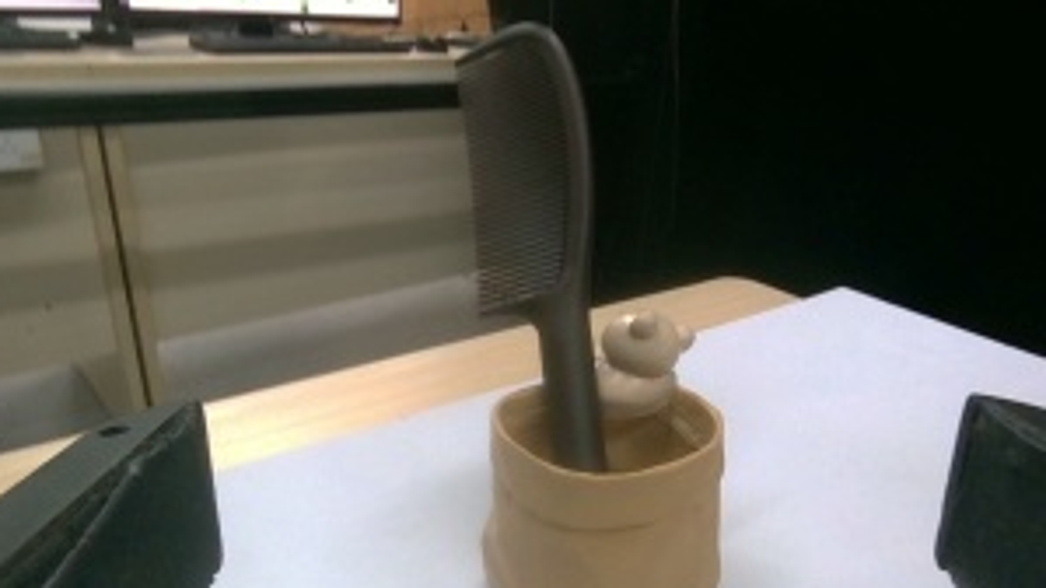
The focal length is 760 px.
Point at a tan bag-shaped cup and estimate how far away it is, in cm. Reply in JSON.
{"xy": [606, 519], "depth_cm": 22.2}
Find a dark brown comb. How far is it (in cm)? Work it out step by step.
Location: (536, 204)
Opposite edges: (514, 27), (554, 448)
Size in pixels = sqrt((554 - 514)**2 + (448 - 27)**2) = 423 px
Physical size ~ 15.0 cm
Distance from the camera = focal length * physical size / size in pixels = 760 * 15.0 / 423 = 27.0 cm
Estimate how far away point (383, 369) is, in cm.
48.0
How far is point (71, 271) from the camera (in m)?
1.235
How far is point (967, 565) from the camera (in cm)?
8.5
